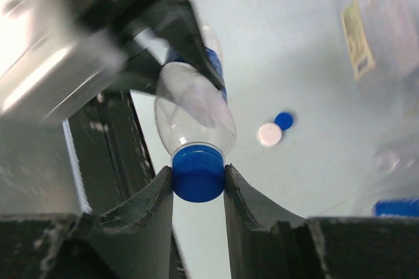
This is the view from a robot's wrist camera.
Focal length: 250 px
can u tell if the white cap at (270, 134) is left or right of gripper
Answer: Right
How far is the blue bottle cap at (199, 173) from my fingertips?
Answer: Roughly 0.018 m
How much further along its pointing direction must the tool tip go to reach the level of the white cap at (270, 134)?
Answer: Roughly 0.199 m
